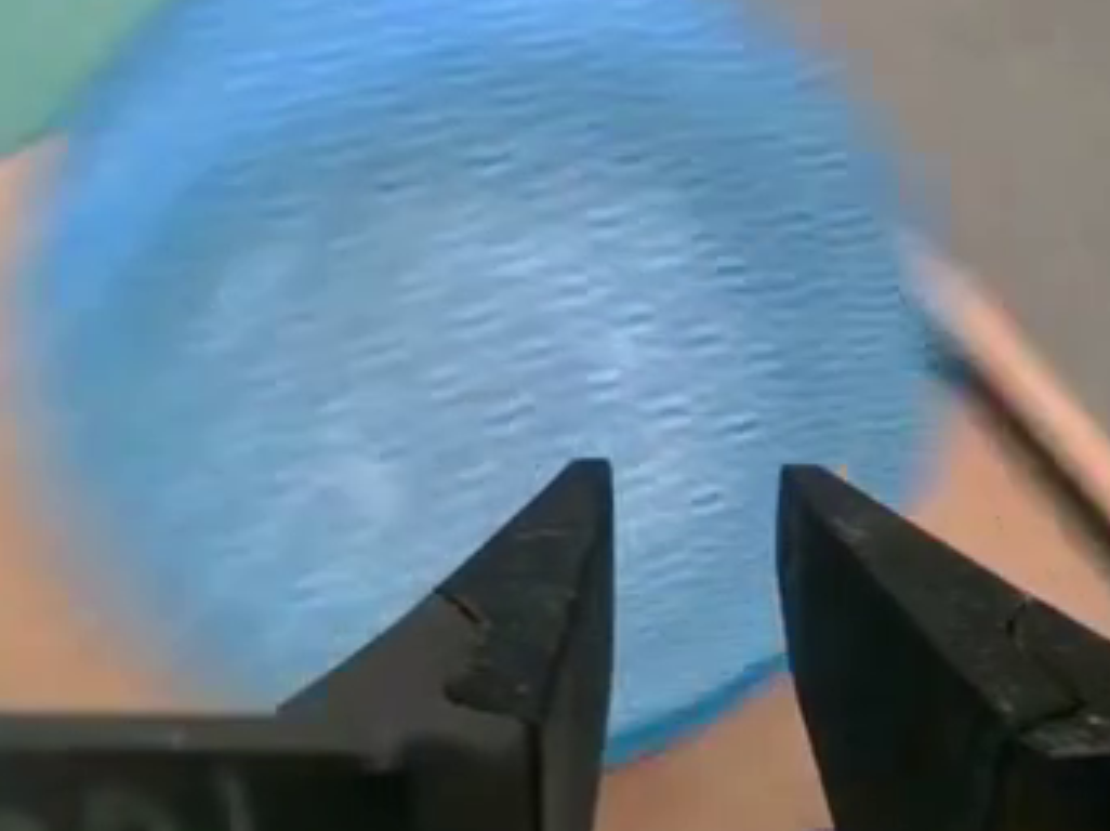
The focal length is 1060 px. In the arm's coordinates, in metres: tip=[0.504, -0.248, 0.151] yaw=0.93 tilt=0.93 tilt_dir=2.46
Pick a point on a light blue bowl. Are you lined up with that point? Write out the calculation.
Light blue bowl: pixel (475, 293)
Where the gripper would land if lowered vertically: (618, 769)
Error right in the image ≈ -0.027 m
Error up in the image ≈ 0.043 m
Image right, in the arm's axes = (cos(yaw), sin(yaw)) = (cos(0.93), sin(0.93)) = (0.598, 0.802)
Image up, in the arm's axes = (-sin(yaw), cos(yaw)) = (-0.802, 0.598)
Move = error right × image right + error up × image up = -0.027 × (0.598, 0.802) + 0.043 × (-0.802, 0.598) = (-0.051, 0.004) m
Target = tip + move = (0.504, -0.248) + (-0.051, 0.004) = (0.453, -0.244) m
Length of the move = √((-0.051)² + 0.004²) = 0.051 m
Lined up (within 0.02 m)? 0.051 ≥ 0.02, so no
